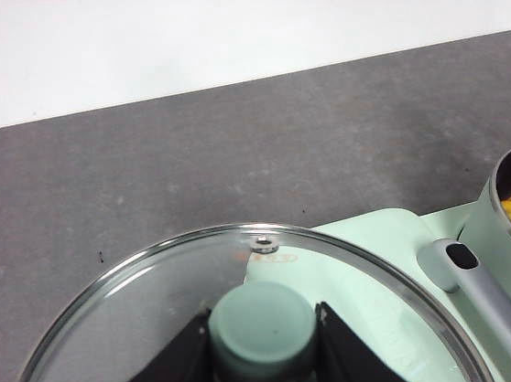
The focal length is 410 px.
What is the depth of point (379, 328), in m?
0.16
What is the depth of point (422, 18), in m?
0.69
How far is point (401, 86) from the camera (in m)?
0.66
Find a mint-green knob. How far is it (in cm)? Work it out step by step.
Location: (262, 324)
Edges: (211, 336), (314, 336)
Apparent span = 314 - 211 = 103 px
Actual span ≈ 2.6 cm
Distance = focal length × actual span / apparent span = 410 × 2.6 / 103 = 10.3 cm
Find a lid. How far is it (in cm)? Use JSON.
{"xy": [125, 317], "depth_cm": 16.0}
